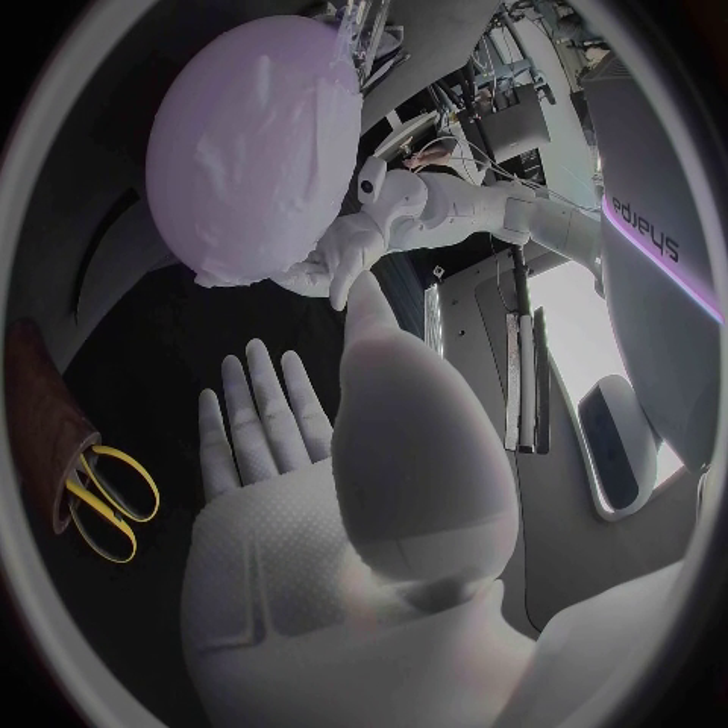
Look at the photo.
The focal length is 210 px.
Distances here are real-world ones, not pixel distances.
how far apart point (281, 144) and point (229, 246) about 5 centimetres
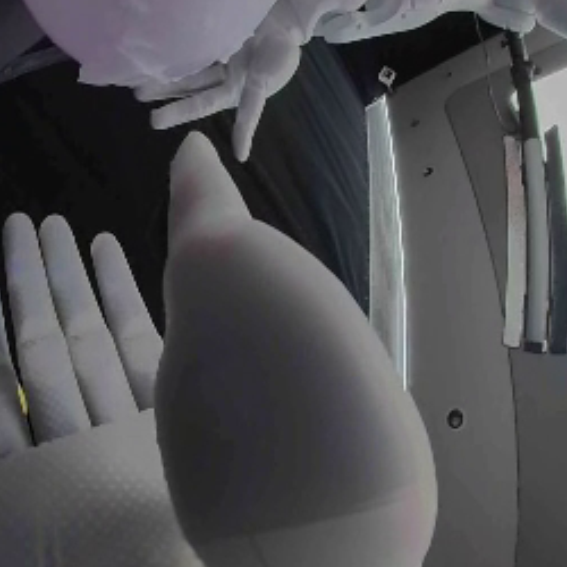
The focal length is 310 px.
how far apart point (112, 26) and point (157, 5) about 2 centimetres
